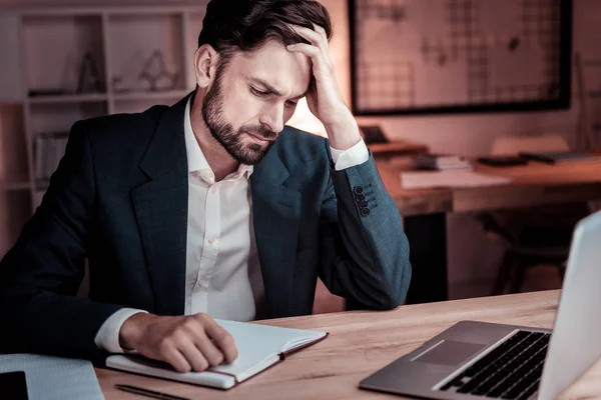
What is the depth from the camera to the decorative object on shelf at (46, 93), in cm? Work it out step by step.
Edge pixels: (28, 93), (69, 91)
True size across the view ≈ 24.0 cm
Size in pixels = √((69 - 28)² + (93 - 91)²) = 41 px
Focal length ≈ 820 px
Depth = focal length × true size / size in pixels = 820 × 24.0 / 41 = 480.0 cm
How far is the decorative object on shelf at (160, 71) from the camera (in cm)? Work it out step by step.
Edge pixels: (146, 60), (174, 88)
True size across the view ≈ 25.0 cm
Size in pixels = √((174 - 146)² + (88 - 60)²) = 40 px
Depth = focal length × true size / size in pixels = 820 × 25.0 / 40 = 512.5 cm
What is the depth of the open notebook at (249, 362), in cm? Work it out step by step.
Edge pixels: (105, 363), (326, 333)
True size across the view ≈ 34.6 cm
Size in pixels = √((326 - 105)² + (363 - 333)²) = 223 px
Depth = focal length × true size / size in pixels = 820 × 34.6 / 223 = 127.2 cm
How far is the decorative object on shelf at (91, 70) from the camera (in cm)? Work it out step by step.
Edge pixels: (88, 51), (88, 93)
True size across the view ≈ 25.0 cm
Size in pixels = 93 - 51 = 42 px
Depth = focal length × true size / size in pixels = 820 × 25.0 / 42 = 488.1 cm
